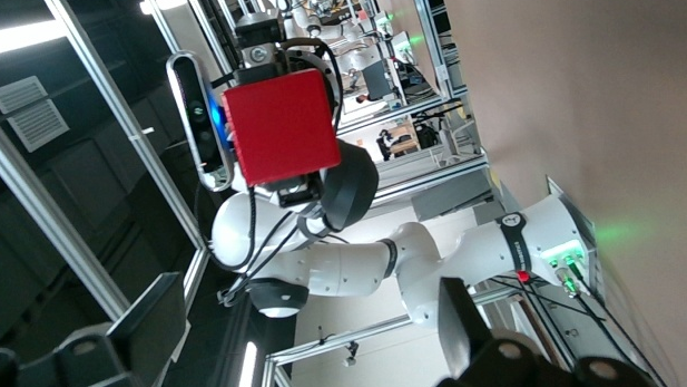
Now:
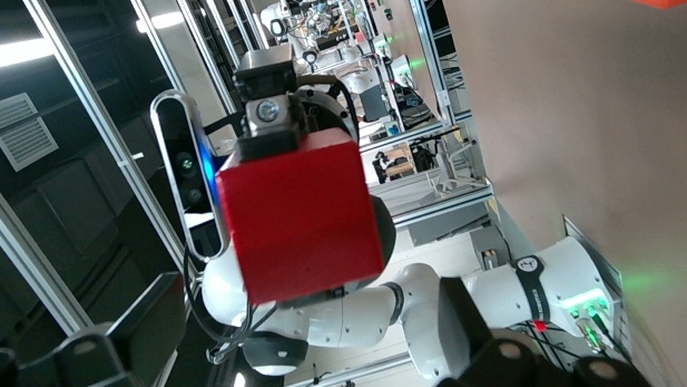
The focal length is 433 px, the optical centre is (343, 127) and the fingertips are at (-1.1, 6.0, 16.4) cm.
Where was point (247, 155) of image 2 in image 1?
[244, 81]
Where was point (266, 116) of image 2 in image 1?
[257, 58]
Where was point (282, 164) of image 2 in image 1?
[268, 87]
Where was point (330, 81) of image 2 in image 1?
[316, 43]
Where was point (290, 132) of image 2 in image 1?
[273, 65]
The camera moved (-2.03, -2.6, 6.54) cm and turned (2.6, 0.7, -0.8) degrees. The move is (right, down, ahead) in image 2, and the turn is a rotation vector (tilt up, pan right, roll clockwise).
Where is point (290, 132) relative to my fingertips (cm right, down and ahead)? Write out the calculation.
Same point in image 1: (273, 65)
Lens distortion: small
Corrected for the turn = (273, 65) rotated by (-2.6, -0.7, 0.8) degrees = (269, 84)
Disparity in y = 84 - 132 = -48 px
Pixels from centre = 84 - 127 = -43 px
Depth = (focal length * move down - pixels from centre * move ahead) / disparity = (433 * (-2.6) - (-43) * 6.54) / (-48) = (-1125.8 - (-281.22)) / (-48) = -844.58 / (-48) = 17.6 cm
Right of the camera = (x - centre x) * depth / focal length = (290 - 343) * 17.6 / 433 = -2.2 cm
Down from the camera = (y - centre y) * depth / focal length = (132 - 127) * 17.6 / 433 = 0.2 cm
From the fingertips = (right, down, depth) - fingertips = (-2.2, 0.2, 17.6) - (-1.1, 6.0, 16.4) = (-1.1, -5.8, 1.2) cm
Between the fingers? no
